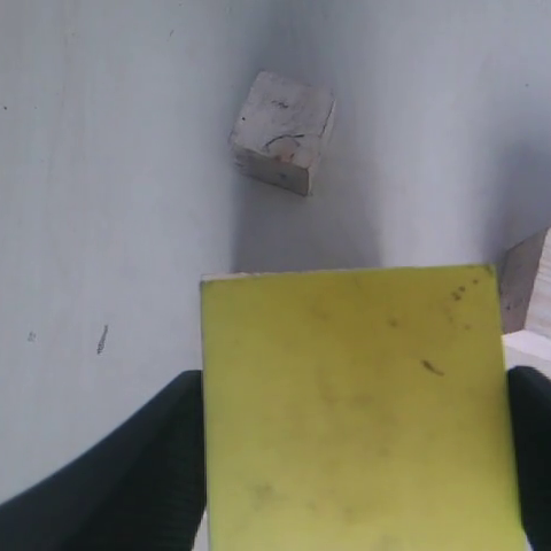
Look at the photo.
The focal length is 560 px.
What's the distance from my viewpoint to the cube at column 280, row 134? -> 0.258 m
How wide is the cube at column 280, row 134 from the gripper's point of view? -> 0.041 m
